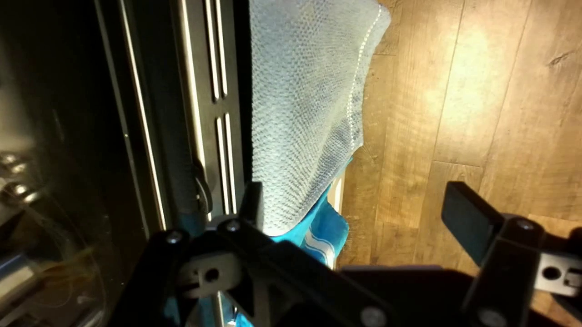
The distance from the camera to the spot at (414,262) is 1.289 metres.
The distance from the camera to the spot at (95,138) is 0.224 metres.
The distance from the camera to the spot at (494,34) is 0.898 metres.
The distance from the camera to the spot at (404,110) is 1.064 metres.
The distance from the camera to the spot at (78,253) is 0.293 metres.
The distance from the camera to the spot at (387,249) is 1.312 metres.
